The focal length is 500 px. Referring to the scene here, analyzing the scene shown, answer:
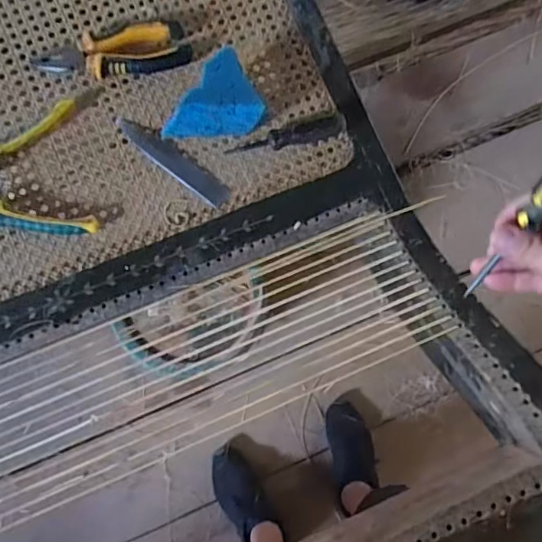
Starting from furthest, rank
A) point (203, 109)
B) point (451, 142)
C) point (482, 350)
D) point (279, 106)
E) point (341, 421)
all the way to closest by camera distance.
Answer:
point (451, 142)
point (341, 421)
point (279, 106)
point (203, 109)
point (482, 350)

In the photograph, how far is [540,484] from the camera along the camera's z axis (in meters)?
0.380

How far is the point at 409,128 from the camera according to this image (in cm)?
133.9

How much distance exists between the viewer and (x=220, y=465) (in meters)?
1.181

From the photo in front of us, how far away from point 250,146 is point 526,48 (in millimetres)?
1247

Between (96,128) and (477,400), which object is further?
(96,128)

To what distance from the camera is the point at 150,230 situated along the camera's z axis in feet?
1.715

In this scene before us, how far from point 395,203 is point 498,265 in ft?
0.512

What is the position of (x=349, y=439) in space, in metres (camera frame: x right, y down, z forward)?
(0.190, 0.408, 1.206)

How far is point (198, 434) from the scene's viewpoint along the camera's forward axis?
1204 mm

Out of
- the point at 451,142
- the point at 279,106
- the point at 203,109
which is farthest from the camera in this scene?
the point at 451,142

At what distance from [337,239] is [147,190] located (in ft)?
0.689

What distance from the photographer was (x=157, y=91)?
1.771 ft

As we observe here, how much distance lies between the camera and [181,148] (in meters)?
0.534

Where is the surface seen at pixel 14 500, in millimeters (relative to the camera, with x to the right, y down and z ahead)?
(-615, 551, 1199)

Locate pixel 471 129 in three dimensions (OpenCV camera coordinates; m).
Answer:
(0.558, -0.392, 1.386)

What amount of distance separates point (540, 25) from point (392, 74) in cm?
47.0

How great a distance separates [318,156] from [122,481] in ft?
3.247

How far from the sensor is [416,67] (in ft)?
4.464

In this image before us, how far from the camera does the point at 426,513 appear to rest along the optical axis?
0.384 metres

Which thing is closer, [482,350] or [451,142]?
[482,350]

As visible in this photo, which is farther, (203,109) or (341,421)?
(341,421)

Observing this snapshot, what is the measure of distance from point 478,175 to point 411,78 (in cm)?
32.4
